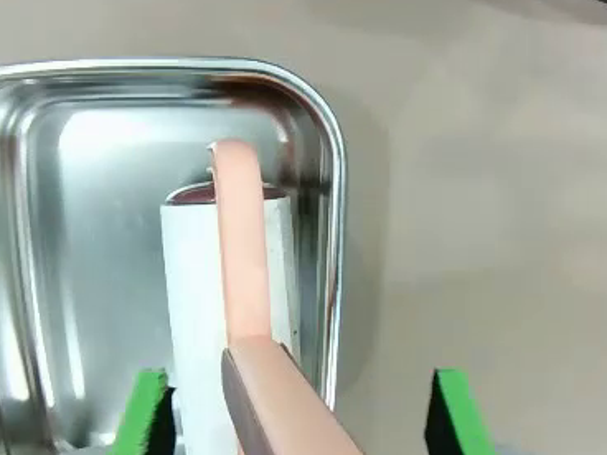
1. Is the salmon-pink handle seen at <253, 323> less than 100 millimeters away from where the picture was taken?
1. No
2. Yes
1
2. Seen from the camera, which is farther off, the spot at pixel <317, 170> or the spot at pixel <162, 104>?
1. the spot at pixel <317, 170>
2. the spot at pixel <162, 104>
2
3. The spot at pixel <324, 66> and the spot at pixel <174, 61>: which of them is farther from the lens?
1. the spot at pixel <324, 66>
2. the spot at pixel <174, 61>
1
